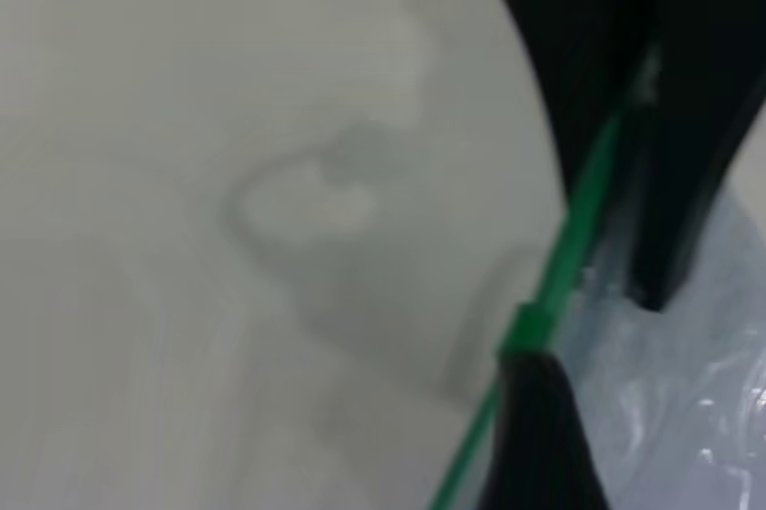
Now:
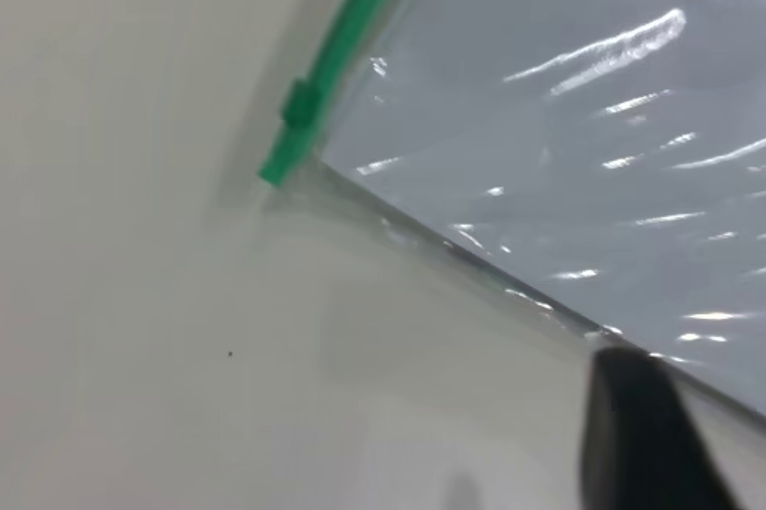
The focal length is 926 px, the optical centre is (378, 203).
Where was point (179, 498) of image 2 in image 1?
out of view
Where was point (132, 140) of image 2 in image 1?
out of view
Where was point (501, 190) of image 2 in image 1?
out of view
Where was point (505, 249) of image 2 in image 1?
out of view
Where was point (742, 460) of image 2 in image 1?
out of view
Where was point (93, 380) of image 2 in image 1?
out of view
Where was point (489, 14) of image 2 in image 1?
out of view
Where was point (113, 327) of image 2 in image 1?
out of view
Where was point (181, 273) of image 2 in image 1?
out of view
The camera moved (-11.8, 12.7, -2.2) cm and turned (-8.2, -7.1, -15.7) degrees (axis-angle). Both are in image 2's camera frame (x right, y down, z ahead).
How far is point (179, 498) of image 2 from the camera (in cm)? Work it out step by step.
Same point in image 1: out of view, so can't triangulate
Depth: about 23.2 cm
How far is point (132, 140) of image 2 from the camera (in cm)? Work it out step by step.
Same point in image 1: out of view, so can't triangulate
Depth: about 27.2 cm
